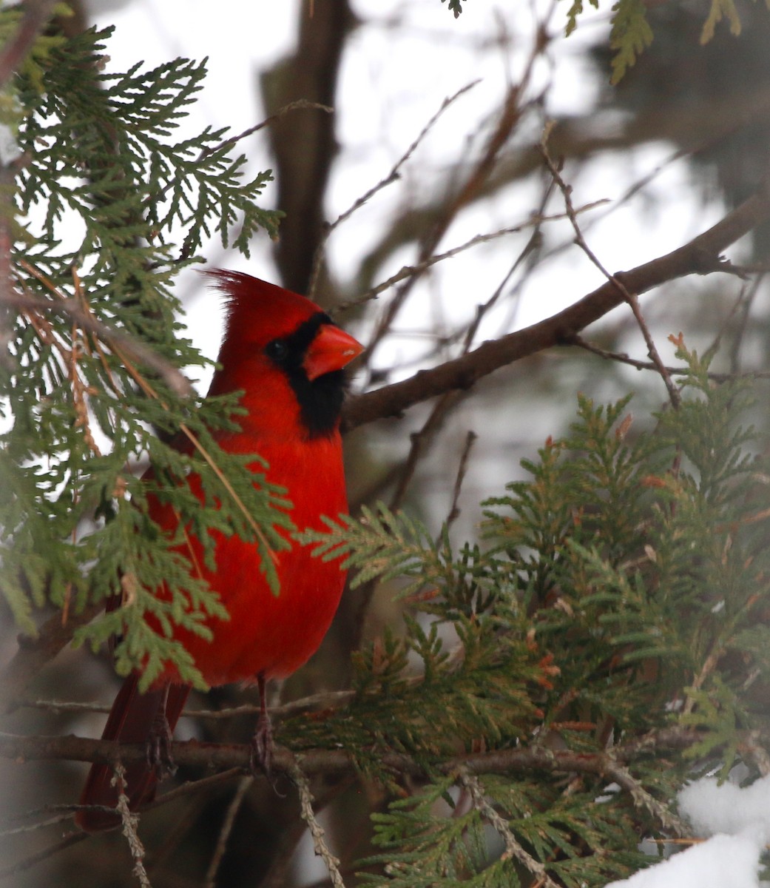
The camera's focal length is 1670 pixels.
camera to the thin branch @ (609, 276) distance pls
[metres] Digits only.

0.635

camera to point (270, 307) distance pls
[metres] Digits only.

0.728

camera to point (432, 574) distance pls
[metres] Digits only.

0.587

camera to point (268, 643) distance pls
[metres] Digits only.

0.691

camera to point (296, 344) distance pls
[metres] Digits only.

0.727

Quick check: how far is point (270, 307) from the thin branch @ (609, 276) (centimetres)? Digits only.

16.4

